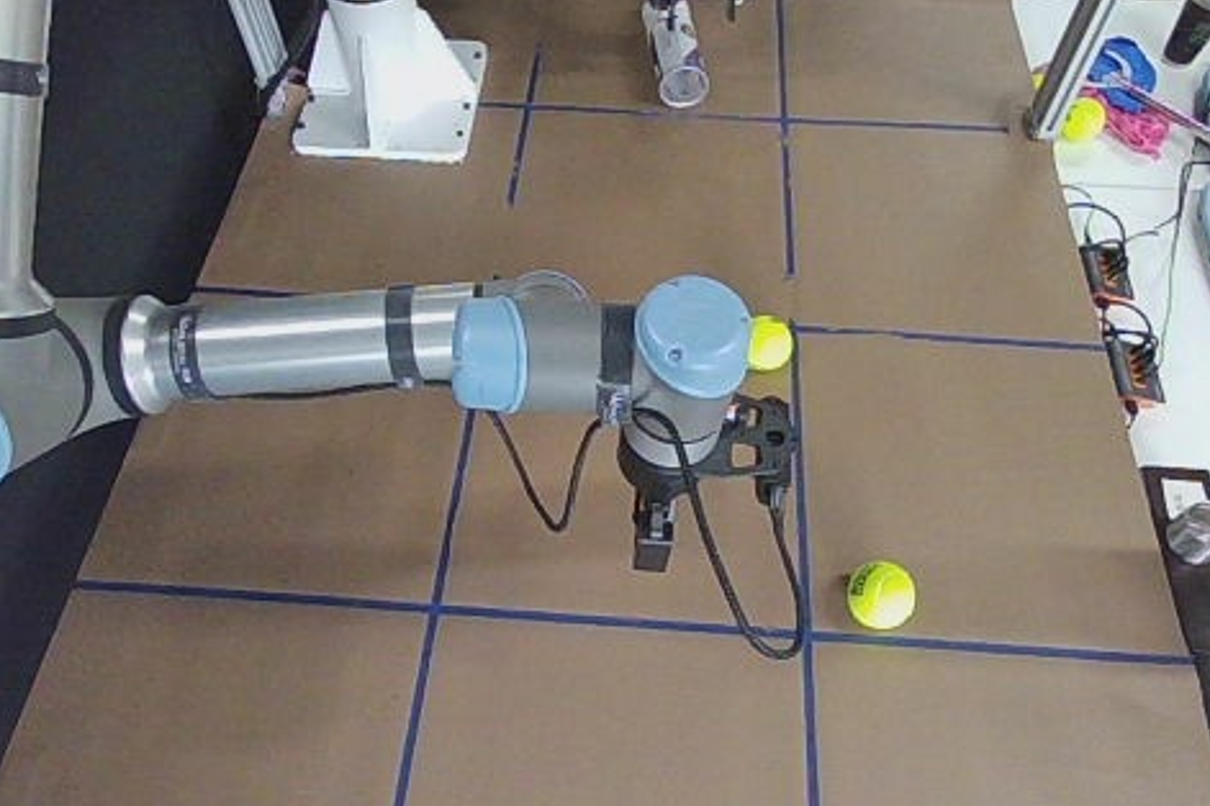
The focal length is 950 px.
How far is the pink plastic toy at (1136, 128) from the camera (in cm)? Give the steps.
Real size ≈ 10.5 cm
Edge pixels: (1107, 113), (1165, 142)
Apparent size = √((1165 − 1107)² + (142 − 113)²) = 65 px
Distance = focal length × real size ÷ apparent size = 950 × 10.5 ÷ 65 = 153.5 cm
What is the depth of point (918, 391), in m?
1.180
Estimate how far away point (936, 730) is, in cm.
95.1
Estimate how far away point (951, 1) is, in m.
1.638
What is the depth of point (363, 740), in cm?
94.6
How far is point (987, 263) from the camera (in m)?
1.300
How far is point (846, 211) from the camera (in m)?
1.357
